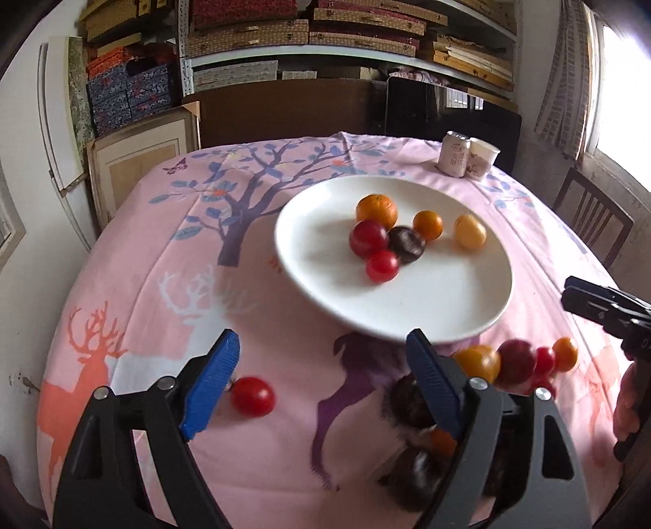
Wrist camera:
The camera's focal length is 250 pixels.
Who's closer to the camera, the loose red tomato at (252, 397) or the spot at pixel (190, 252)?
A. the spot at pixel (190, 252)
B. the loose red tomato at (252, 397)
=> B.
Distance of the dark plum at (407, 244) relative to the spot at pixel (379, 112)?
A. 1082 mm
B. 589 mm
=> A.
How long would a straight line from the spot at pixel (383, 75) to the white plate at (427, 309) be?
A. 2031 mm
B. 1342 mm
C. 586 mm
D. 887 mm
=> B.
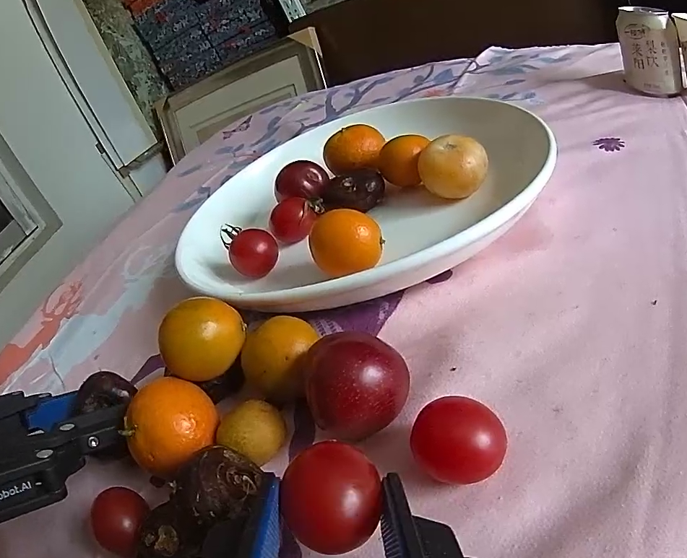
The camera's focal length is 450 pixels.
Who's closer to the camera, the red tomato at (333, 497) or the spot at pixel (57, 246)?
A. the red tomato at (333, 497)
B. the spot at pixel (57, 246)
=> A.
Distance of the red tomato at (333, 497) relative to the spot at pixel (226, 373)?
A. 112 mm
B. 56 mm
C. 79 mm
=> A.
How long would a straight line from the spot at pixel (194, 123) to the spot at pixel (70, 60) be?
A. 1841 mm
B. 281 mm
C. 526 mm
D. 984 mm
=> C.
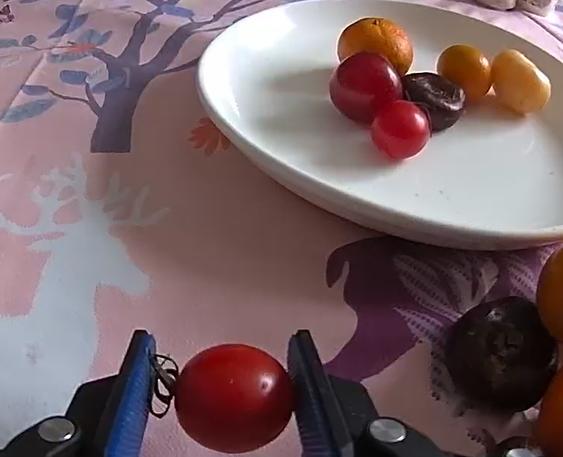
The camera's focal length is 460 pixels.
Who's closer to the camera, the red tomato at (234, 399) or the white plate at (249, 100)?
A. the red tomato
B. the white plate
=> A.
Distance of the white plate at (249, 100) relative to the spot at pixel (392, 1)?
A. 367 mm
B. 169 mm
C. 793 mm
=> B.
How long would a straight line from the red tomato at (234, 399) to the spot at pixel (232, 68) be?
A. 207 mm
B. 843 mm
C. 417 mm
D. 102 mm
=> A.
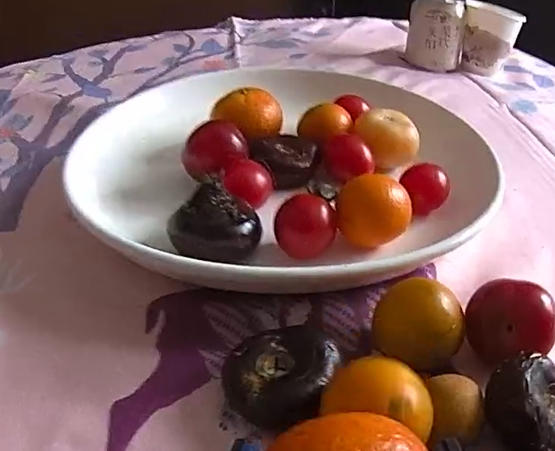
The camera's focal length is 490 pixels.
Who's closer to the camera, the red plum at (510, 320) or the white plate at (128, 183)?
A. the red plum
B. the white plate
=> A.
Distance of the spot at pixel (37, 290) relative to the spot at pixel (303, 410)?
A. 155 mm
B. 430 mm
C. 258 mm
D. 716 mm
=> A.
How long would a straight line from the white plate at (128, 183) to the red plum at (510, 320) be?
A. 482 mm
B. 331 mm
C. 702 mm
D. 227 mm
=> D.
